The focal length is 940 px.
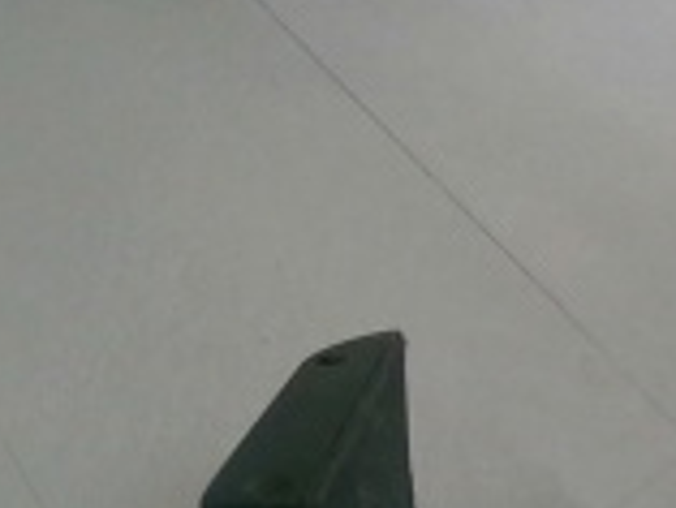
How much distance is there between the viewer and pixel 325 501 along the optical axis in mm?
73

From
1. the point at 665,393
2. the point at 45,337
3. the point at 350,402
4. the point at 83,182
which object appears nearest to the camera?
the point at 350,402

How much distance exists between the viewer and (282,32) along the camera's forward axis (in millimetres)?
233

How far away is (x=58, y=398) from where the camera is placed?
0.18 m

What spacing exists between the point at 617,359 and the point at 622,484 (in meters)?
0.03

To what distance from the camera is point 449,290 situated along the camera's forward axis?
0.597ft

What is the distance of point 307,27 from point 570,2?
64 mm

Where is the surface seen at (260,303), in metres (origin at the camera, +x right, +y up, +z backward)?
(-0.013, -0.010, -0.185)

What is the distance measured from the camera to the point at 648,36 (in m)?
0.22

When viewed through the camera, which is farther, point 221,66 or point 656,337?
point 221,66

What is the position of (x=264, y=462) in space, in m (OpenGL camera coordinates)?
(-0.006, -0.017, -0.077)

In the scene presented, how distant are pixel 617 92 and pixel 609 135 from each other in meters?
0.01

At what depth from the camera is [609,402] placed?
162 millimetres

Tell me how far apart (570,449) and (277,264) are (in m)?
0.07

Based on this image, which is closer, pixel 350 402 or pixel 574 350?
pixel 350 402

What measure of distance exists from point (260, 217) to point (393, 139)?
34mm

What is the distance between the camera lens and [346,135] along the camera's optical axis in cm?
21.0

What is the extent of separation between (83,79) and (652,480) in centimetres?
15.1

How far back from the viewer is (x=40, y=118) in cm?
22.2

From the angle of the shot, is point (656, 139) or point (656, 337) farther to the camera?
point (656, 139)

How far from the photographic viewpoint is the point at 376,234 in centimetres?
19.2

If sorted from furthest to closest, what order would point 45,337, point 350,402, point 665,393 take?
point 45,337 > point 665,393 > point 350,402

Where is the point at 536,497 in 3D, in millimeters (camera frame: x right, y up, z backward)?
(33, -41, -153)
